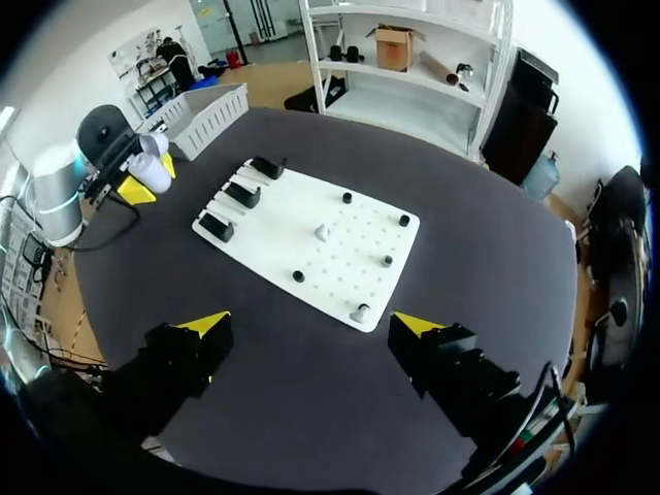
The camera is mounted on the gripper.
Input: Has the surface at (310, 179) got more than 500 millimeters of space between it and the camera? True or false?
Output: false
Input: Work out how far the surface at (187, 345) is from the camera's viewpoint. (in mm)
Output: 61
Input: Distance from the surface at (338, 112) to the surface at (187, 345), in mm?
Output: 1680
Input: Estimate depth: the surface at (258, 170). (in mm)
Output: 320
Input: The surface at (338, 112) — depth, in mm?
Output: 1409
Input: Give me the depth of the surface at (327, 225). (in mm)
Output: 273
Input: The surface at (370, 343) — depth, in mm?
Output: 207
